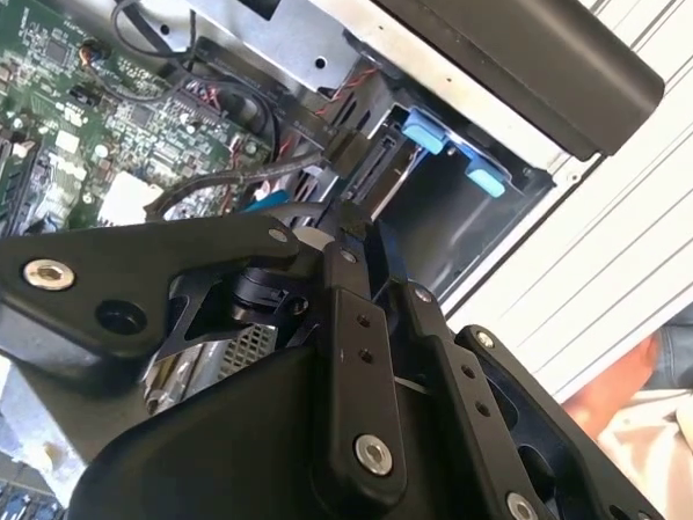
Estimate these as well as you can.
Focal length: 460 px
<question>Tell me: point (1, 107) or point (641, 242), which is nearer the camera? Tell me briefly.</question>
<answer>Looking at point (1, 107) and point (641, 242), what sits nearer the lens is point (1, 107).</answer>
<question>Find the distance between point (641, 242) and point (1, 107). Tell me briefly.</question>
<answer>From point (641, 242) to point (1, 107) it is 48.9 cm.</answer>
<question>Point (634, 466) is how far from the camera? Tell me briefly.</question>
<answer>Point (634, 466) sits 59.2 cm from the camera.</answer>
